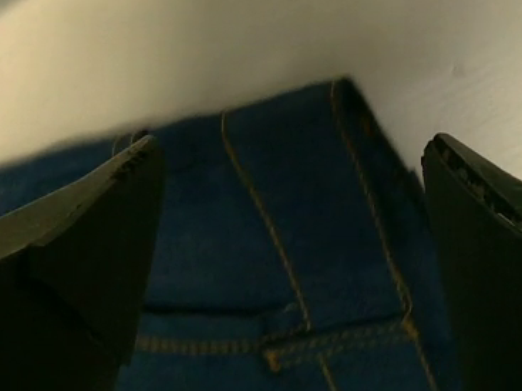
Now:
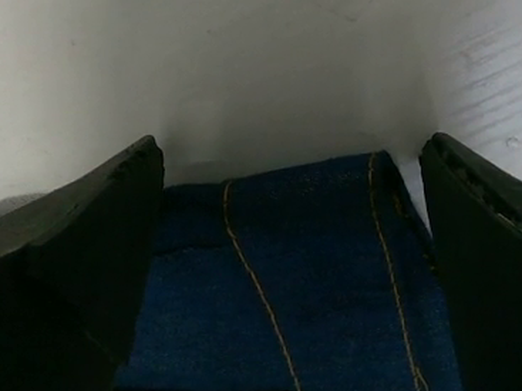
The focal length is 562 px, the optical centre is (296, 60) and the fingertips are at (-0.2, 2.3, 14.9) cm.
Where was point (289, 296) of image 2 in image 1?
[283, 208]
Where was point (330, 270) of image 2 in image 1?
[315, 184]
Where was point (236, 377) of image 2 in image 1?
[247, 288]
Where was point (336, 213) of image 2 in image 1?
[314, 133]
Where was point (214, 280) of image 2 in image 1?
[222, 195]
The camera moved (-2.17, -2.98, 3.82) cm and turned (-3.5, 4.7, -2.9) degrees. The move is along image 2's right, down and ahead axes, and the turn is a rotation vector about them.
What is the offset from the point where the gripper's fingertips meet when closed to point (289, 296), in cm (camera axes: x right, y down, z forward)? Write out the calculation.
In image 1: (283, 208)
Lens distortion: small
Corrected for the turn = (283, 208) rotated by (3.5, -4.7, 2.9) degrees = (231, 171)
Shift in y = 171 − 296 = -125 px
Pixels from centre = 171 − 60 = 111 px
Depth = (focal length × move down − pixels from centre × move ahead) ÷ shift = (562 × (-2.98) − 111 × 3.82) ÷ (-125) = (-1674.76 − 424.02) ÷ (-125) = -2098.78 ÷ (-125) = 16.8 cm
Right of the camera = (x − centre x) × depth ÷ focal length = (289 − 296) × 16.8 ÷ 562 = -0.2 cm
Down from the camera = (y − centre y) × depth ÷ focal length = (296 − 60) × 16.8 ÷ 562 = 7.1 cm
Offset = (right, down, depth) − fingertips = (-0.2, 7.1, 16.8) − (-0.2, 2.3, 14.9) = (0.0, 4.8, 1.9) cm
Between the fingers? no
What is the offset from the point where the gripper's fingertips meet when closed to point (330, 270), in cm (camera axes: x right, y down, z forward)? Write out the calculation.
In image 1: (315, 184)
Lens distortion: small
Corrected for the turn = (315, 184) rotated by (3.5, -4.7, 2.9) degrees = (264, 148)
Shift in y = 148 − 270 = -122 px
Pixels from centre = 148 − 60 = 88 px
Depth = (focal length × move down − pixels from centre × move ahead) ÷ shift = (562 × (-2.98) − 88 × 3.82) ÷ (-122) = (-1674.76 − 336.16) ÷ (-122) = -2010.92 ÷ (-122) = 16.5 cm
Right of the camera = (x − centre x) × depth ÷ focal length = (330 − 296) × 16.5 ÷ 562 = 1.0 cm
Down from the camera = (y − centre y) × depth ÷ focal length = (270 − 60) × 16.5 ÷ 562 = 6.2 cm
Offset = (right, down, depth) − fingertips = (1.0, 6.2, 16.5) − (-0.2, 2.3, 14.9) = (1.2, 3.9, 1.6) cm
Between the fingers? no
